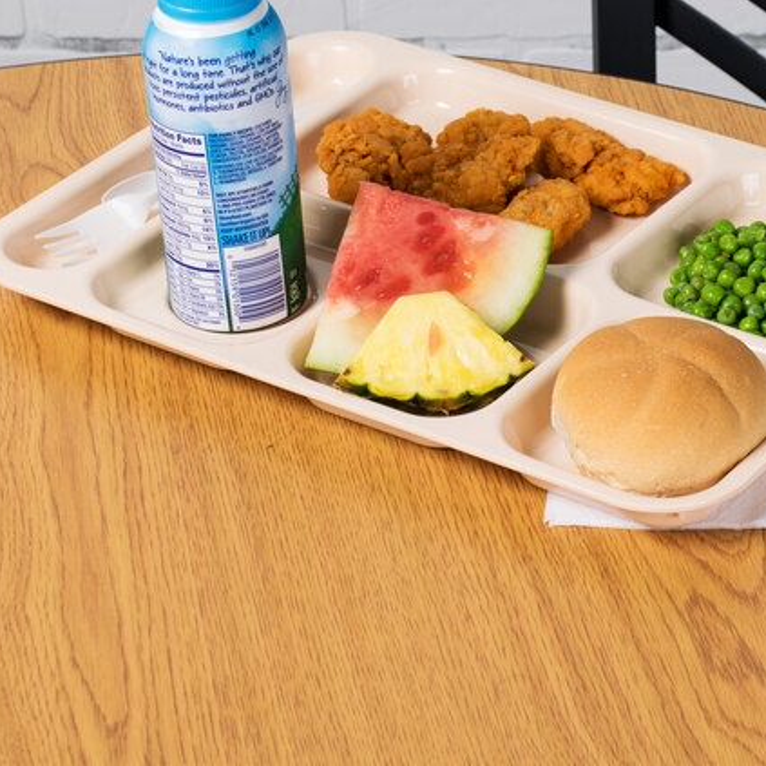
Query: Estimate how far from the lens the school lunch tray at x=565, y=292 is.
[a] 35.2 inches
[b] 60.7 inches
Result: a
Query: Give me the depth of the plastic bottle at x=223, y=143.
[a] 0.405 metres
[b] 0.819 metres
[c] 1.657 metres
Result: b
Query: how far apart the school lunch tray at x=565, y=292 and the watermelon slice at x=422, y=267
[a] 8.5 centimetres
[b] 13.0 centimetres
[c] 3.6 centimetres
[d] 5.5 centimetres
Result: d
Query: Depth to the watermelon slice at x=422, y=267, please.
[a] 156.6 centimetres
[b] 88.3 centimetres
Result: b
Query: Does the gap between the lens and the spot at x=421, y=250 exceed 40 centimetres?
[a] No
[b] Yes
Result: b
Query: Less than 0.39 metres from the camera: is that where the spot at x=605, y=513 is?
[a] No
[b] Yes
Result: a
